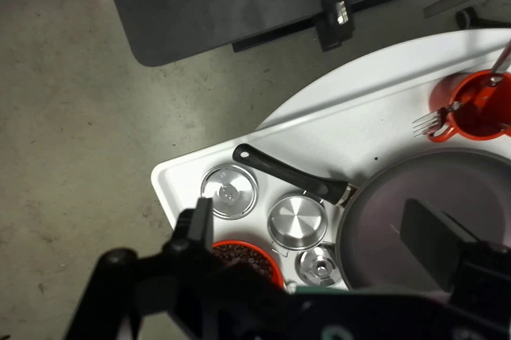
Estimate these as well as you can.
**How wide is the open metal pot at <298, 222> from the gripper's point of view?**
4 inches

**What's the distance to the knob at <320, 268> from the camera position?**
24 inches

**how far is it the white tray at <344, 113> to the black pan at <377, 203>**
6 inches

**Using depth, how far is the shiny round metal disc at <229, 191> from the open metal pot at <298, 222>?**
5 inches

